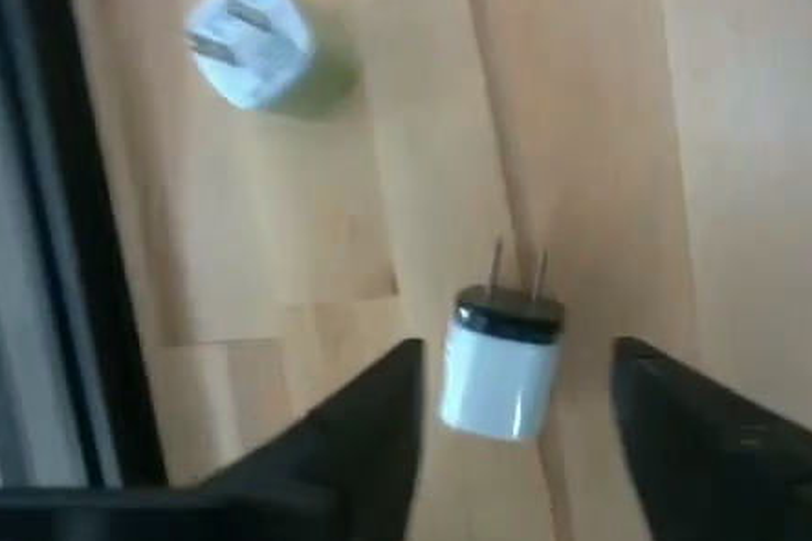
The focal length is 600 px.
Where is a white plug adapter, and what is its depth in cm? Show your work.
Location: (499, 362)
Opposite edges: (448, 332), (558, 352)
Span in pixels = √((558 - 448)² + (352 - 332)²) = 112 px
Physical span ≈ 2.9 cm
Depth = focal length · physical span / span in pixels = 600 · 2.9 / 112 = 15.5 cm
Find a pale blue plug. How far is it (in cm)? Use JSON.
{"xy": [252, 43], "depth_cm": 14.6}
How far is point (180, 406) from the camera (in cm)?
20.4
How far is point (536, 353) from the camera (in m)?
0.15
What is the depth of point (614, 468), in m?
0.18
